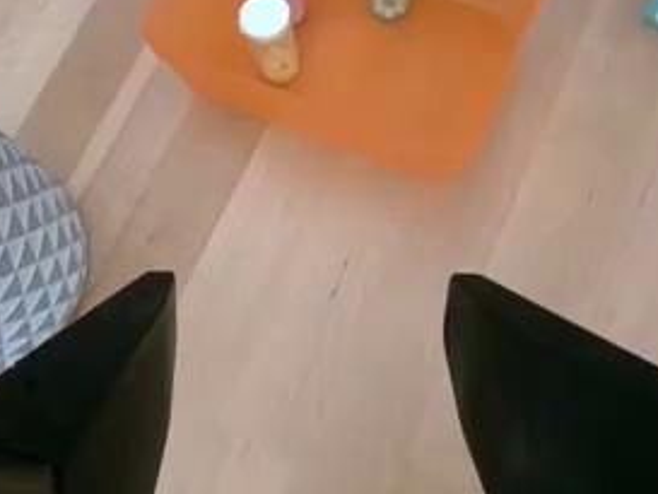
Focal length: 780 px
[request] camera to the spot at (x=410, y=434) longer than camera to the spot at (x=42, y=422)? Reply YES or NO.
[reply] YES
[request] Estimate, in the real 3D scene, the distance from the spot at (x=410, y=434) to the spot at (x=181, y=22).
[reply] That's roughly 24.8 centimetres.
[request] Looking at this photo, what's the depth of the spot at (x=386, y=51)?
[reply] 45.3 centimetres, roughly.
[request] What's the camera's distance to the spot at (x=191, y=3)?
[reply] Depth: 42.1 centimetres.
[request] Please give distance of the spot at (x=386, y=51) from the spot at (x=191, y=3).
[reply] Roughly 11.6 centimetres in a straight line.
